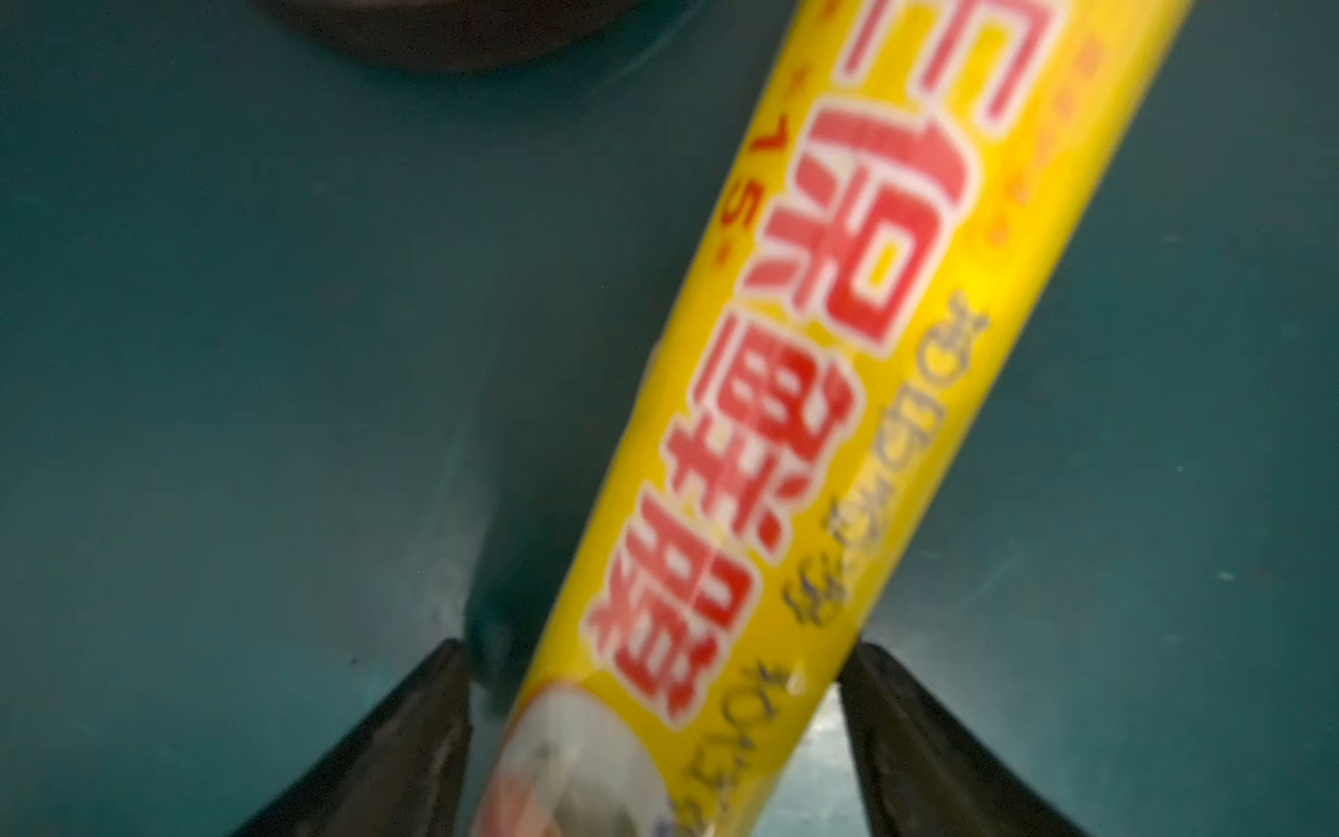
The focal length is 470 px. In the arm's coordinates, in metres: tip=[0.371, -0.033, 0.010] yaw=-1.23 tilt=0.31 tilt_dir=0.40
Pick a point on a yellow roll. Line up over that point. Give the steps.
Yellow roll: pixel (797, 436)
Spot straight below the gripper: (663, 664)
Offset right in the picture ≈ 0.016 m
Offset up in the picture ≈ 0.053 m
Picture right, in the arm's axes = (cos(yaw), sin(yaw)) = (cos(-1.23), sin(-1.23)) = (0.334, -0.942)
Picture up, in the arm's axes = (-sin(yaw), cos(yaw)) = (0.942, 0.334)
Move = offset right × picture right + offset up × picture up = 0.016 × (0.334, -0.942) + 0.053 × (0.942, 0.334) = (0.055, 0.003) m
New position = tip + move = (0.371, -0.033) + (0.055, 0.003) = (0.426, -0.030) m
Distance to move = √(0.055² + 0.003²) = 0.055 m
Already lined up (within 0.02 m)? 0.055 ≥ 0.02, so no
